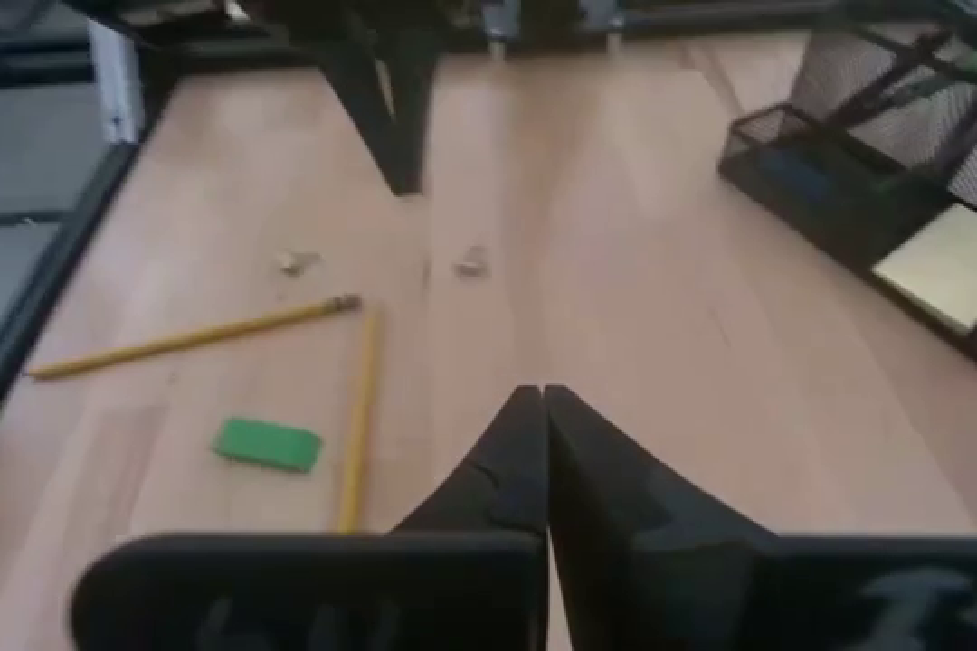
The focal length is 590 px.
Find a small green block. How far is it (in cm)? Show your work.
Location: (257, 442)
Edges: (219, 435), (317, 453)
Size in the image = √((317 - 219)² + (453 - 435)²) = 100 px
True size ≈ 5.1 cm
Depth = focal length × true size / size in the image = 590 × 5.1 / 100 = 30.1 cm
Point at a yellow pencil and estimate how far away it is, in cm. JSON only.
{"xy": [344, 301], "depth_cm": 34.7}
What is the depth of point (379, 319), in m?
0.342
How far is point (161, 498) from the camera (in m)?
0.276
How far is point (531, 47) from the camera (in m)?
0.532
